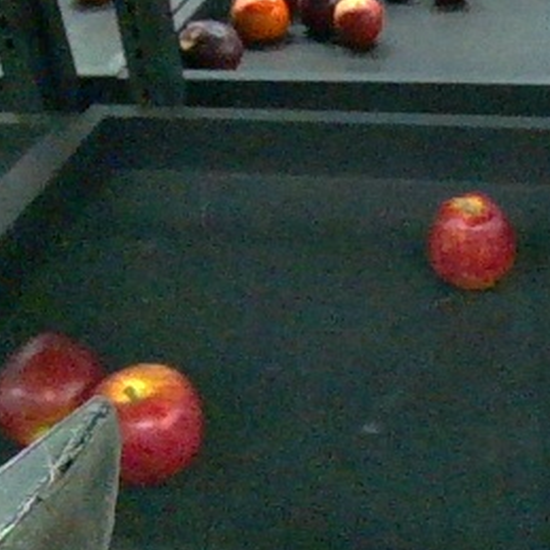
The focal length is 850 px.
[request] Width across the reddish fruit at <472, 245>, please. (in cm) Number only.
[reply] 7.8
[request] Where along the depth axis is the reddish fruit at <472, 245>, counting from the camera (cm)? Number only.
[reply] 76.7
